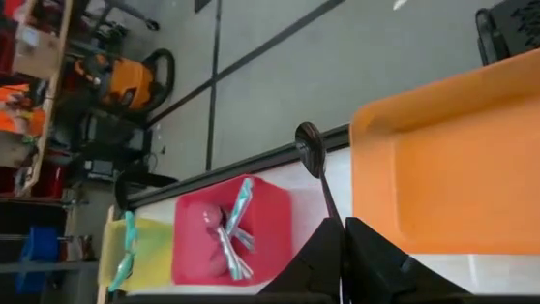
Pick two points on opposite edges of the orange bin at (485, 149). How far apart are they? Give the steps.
Actual span ~ 14.2 cm
Opposite edges: (483, 68), (483, 253)
Apparent span = 253 - 68 = 185 px
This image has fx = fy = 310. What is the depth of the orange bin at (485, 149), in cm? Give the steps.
Depth = focal length * actual span / apparent span = 310 * 14.2 / 185 = 23.8 cm
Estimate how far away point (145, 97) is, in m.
2.914
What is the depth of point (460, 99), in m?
0.253
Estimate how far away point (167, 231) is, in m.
0.578
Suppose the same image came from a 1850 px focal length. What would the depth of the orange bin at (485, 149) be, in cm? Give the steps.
Depth = focal length * actual span / apparent span = 1850 * 14.2 / 185 = 142.0 cm
